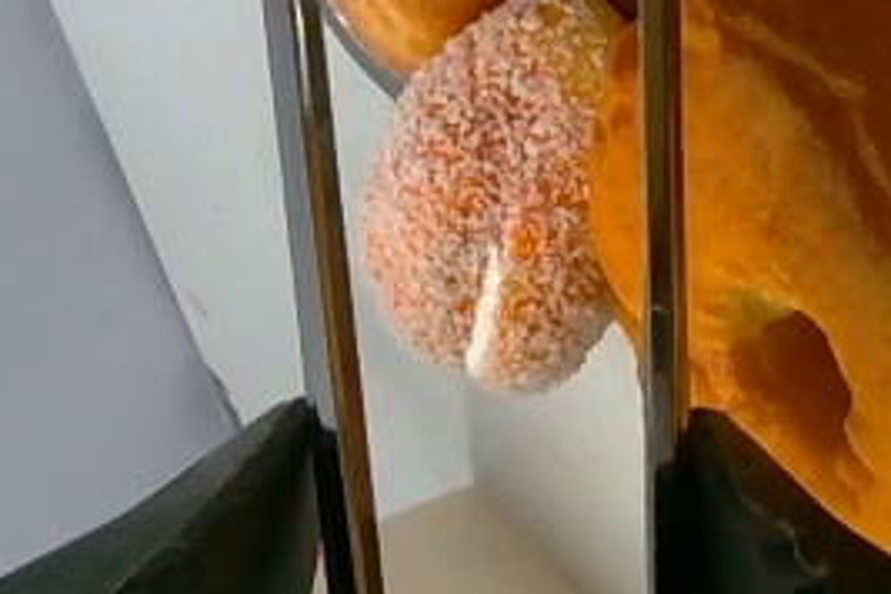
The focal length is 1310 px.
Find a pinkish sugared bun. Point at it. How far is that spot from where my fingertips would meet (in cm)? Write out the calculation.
Where the fingertips would meet: pixel (499, 422), depth ≈ 14.9 cm
Pinkish sugared bun: pixel (475, 198), depth ≈ 25.9 cm
Forward = object depth - fingertip depth = 25.9 - 14.9 = 11.0 cm
Right of the fingertips ≈ -0.9 cm
Down from the fingertips ≈ -3.2 cm
Distance = √(forward² + right² + down²) = √(11.0² + (-0.9)² + (-3.2)²) = 11.5 cm
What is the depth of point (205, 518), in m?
0.10
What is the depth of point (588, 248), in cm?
26.1
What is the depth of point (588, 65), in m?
0.25
